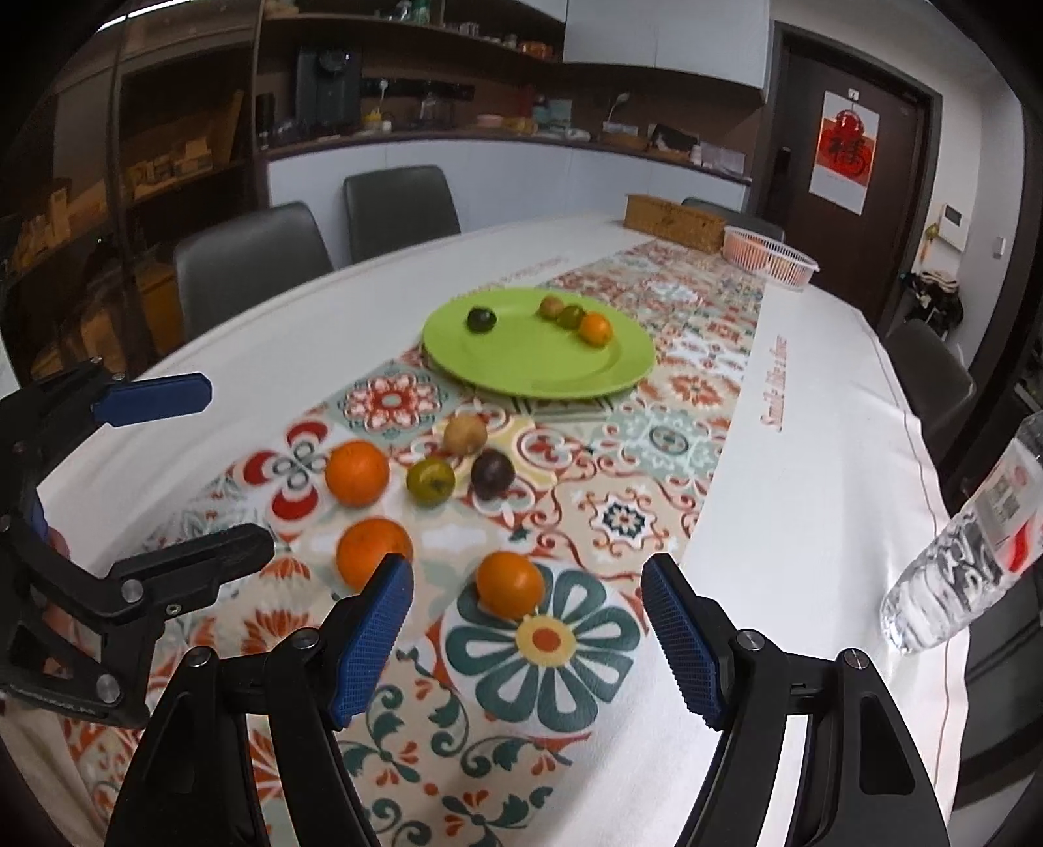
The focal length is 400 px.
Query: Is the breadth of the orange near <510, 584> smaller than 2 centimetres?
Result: No
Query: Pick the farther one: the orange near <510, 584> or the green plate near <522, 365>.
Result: The green plate
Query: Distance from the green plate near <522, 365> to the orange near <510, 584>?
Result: Approx. 22.1 centimetres
